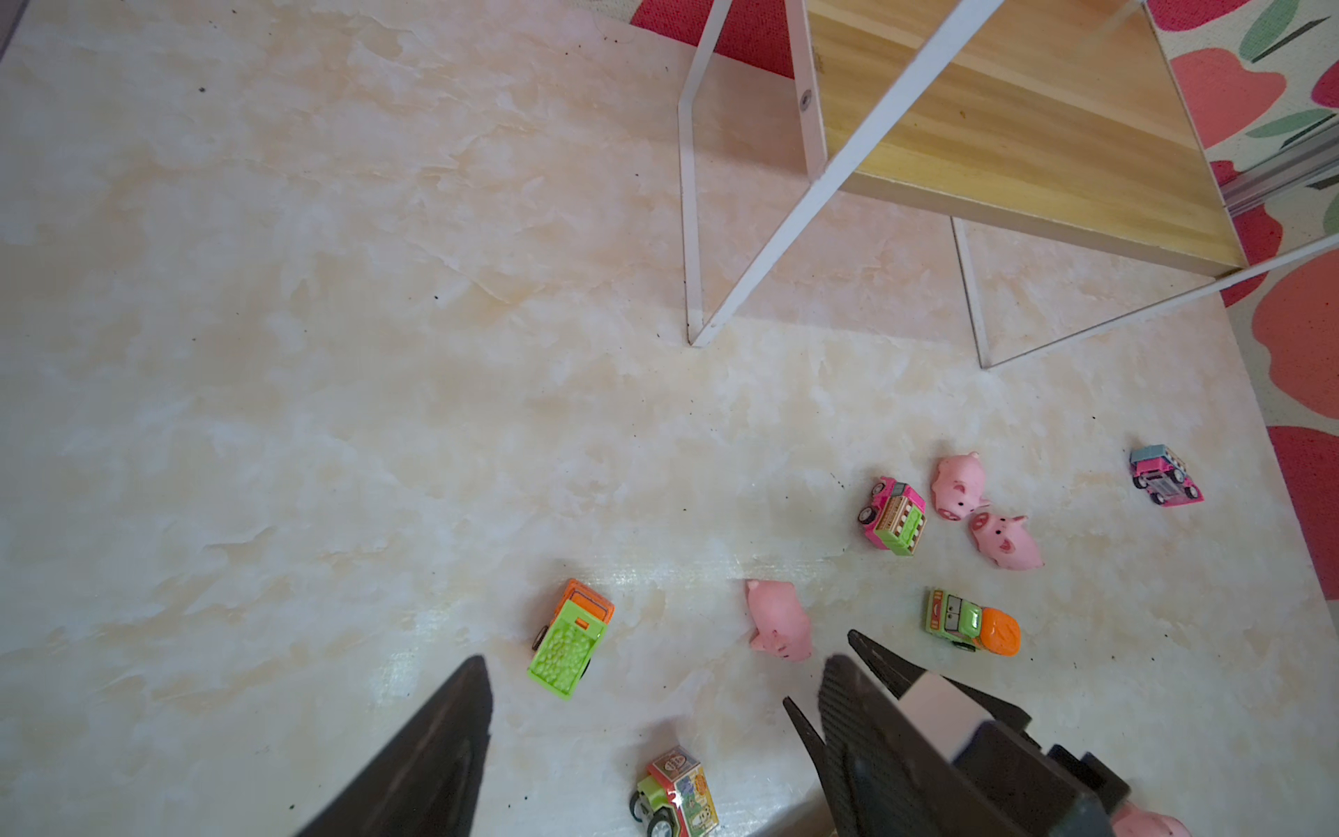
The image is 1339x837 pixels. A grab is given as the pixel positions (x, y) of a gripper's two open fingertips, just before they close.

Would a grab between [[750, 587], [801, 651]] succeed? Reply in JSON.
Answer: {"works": false, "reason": "slips"}

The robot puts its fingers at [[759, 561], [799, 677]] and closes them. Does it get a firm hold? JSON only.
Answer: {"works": true}

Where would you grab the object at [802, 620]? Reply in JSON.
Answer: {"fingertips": [[742, 634], [808, 605]]}

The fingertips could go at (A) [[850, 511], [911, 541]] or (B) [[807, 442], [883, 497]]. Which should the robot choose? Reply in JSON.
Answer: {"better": "A", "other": "finger_hits_object"}

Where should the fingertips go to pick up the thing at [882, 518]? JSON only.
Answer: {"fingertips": [[838, 505], [905, 576]]}

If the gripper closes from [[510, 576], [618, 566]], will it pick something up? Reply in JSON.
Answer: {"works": false, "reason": "slips"}

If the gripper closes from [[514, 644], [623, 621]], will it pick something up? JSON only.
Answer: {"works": true}

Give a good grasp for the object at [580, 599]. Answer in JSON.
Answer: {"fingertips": [[532, 606], [607, 660]]}

